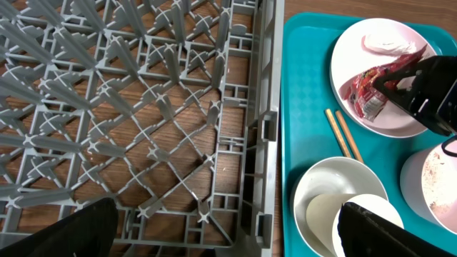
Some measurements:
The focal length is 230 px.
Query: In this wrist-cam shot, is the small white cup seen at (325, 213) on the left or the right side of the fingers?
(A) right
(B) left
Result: (A) right
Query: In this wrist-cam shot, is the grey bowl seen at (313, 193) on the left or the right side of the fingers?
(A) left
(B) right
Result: (B) right
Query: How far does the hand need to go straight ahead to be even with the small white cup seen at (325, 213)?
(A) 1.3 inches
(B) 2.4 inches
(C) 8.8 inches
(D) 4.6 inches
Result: (D) 4.6 inches
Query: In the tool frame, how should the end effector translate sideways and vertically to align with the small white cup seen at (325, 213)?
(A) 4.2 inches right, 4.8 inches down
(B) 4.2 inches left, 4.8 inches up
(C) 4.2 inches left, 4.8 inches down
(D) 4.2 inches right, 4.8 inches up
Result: (A) 4.2 inches right, 4.8 inches down
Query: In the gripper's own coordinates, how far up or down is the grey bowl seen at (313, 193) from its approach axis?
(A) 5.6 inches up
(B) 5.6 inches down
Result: (B) 5.6 inches down
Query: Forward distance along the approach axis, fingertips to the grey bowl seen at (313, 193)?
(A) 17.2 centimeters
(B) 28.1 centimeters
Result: (A) 17.2 centimeters
